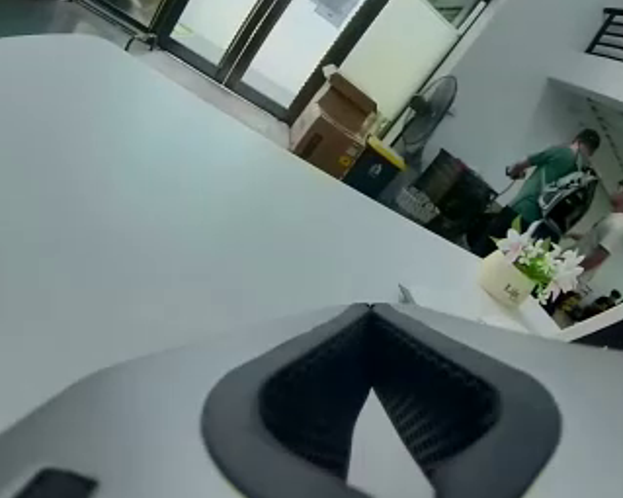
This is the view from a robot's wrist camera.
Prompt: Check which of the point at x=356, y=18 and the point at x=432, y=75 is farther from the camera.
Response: It would be the point at x=432, y=75.

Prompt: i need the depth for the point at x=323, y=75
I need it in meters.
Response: Maybe 2.54 meters.

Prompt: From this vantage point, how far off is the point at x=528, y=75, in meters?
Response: About 2.27 meters from the camera.

